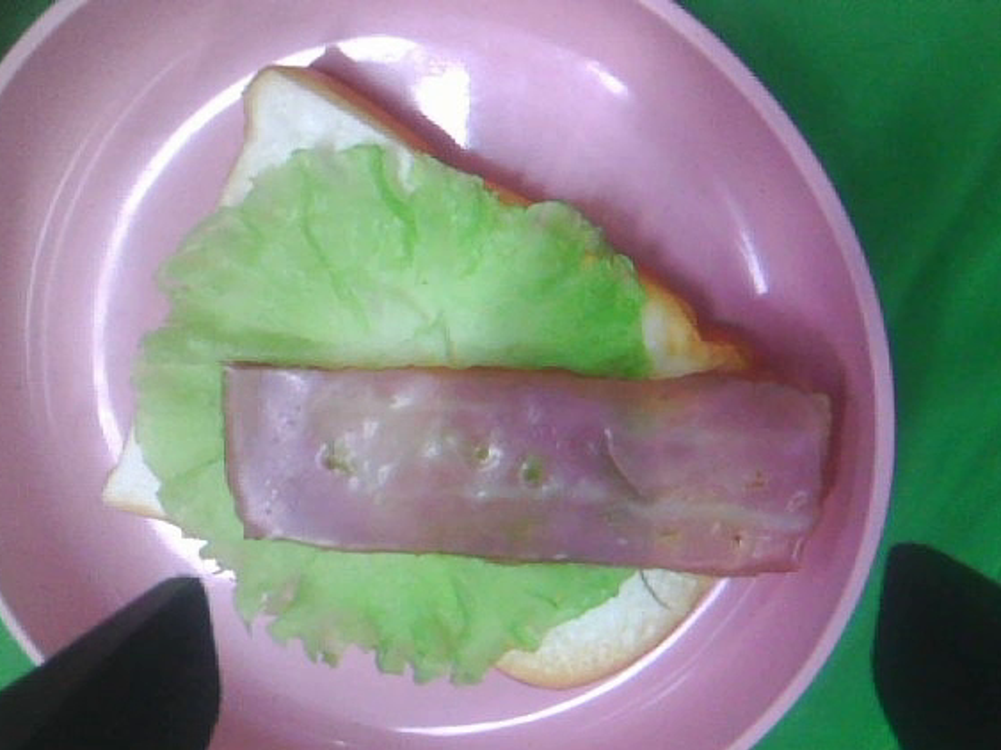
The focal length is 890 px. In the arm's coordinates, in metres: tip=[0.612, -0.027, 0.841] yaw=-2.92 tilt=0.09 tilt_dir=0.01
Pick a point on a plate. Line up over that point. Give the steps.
Plate: pixel (605, 105)
Where the gripper would land: (549, 440)
Offset right in the image ~ 0.008 m
Offset up in the image ~ 0.065 m
Image right, in the arm's axes = (cos(yaw), sin(yaw)) = (cos(-2.92), sin(-2.92)) = (-0.976, -0.220)
Image up, in the arm's axes = (-sin(yaw), cos(yaw)) = (0.220, -0.976)
Move = offset right * image right + offset up * image up = 0.008 * (-0.976, -0.220) + 0.065 * (0.220, -0.976) = (0.006, -0.065) m
Target = tip + move = (0.612, -0.027) + (0.006, -0.065) = (0.618, -0.092) m
Length of the move = sqrt(0.006**2 + (-0.065)**2) = 0.065 m
Lined up already (within 0.02 m)? 0.065 >= 0.02, so no
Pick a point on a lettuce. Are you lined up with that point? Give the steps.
Lettuce: pixel (356, 258)
Where the gripper would land: (549, 440)
Offset right in the image ~ -0.040 m
Offset up in the image ~ 0.035 m
Image right, in the arm's axes = (cos(yaw), sin(yaw)) = (cos(-2.92), sin(-2.92)) = (-0.976, -0.220)
Image up, in the arm's axes = (-sin(yaw), cos(yaw)) = (0.220, -0.976)
Move = offset right * image right + offset up * image up = -0.040 * (-0.976, -0.220) + 0.035 * (0.220, -0.976) = (0.047, -0.025) m
Target = tip + move = (0.612, -0.027) + (0.047, -0.025) = (0.659, -0.052) m
Length of the move = sqrt(0.047**2 + (-0.025)**2) = 0.053 m
Lined up (within 0.02 m)? 0.053 >= 0.02, so no
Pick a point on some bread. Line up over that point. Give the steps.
Bread: pixel (301, 107)
Where the gripper would land: (549, 440)
Offset right in the image ~ -0.051 m
Offset up in the image ~ 0.064 m
Image right, in the arm's axes = (cos(yaw), sin(yaw)) = (cos(-2.92), sin(-2.92)) = (-0.976, -0.220)
Image up, in the arm's axes = (-sin(yaw), cos(yaw)) = (0.220, -0.976)
Move = offset right * image right + offset up * image up = -0.051 * (-0.976, -0.220) + 0.064 * (0.220, -0.976) = (0.064, -0.051) m
Target = tip + move = (0.612, -0.027) + (0.064, -0.051) = (0.676, -0.078) m
Length of the move = sqrt(0.064**2 + (-0.051)**2) = 0.082 m
Lined up already (within 0.02 m)? 0.082 >= 0.02, so no
